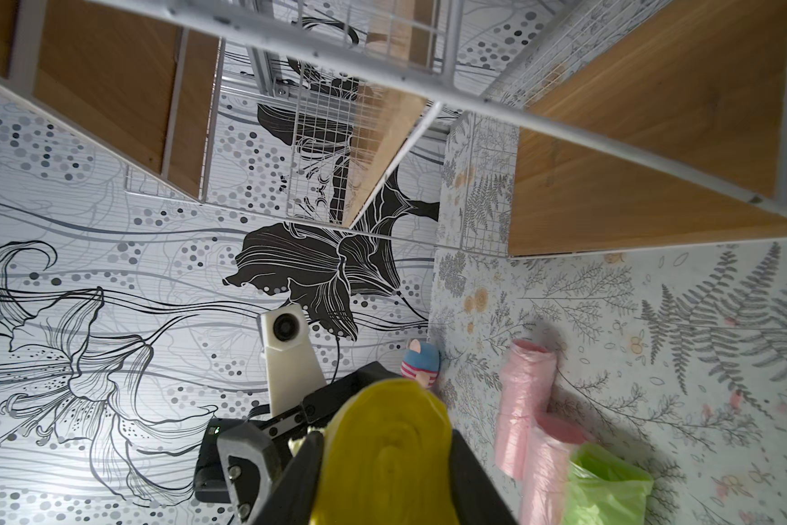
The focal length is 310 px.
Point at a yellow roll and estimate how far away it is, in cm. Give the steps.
Position in the image: (383, 496)
Edge pixels: (323, 461), (448, 461)
Span in the image = 448 - 323 = 125 px
Physical span ≈ 3.3 cm
Depth = focal length * physical span / span in the image = 310 * 3.3 / 125 = 8.2 cm
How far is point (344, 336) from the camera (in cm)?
74.1
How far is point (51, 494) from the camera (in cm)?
61.1
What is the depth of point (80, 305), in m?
0.611
